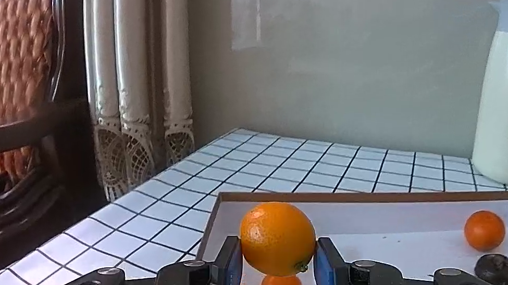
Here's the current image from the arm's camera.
lens-to-orange fruit at column 277, row 238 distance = 14.2cm
width (the orange fruit at column 277, row 238) = 2.9cm
the orange fruit at column 277, row 238 distance from the brown-edged white tray at column 410, row 231 = 28.1cm
lens-to-brown-edged white tray at column 410, row 231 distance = 38.3cm
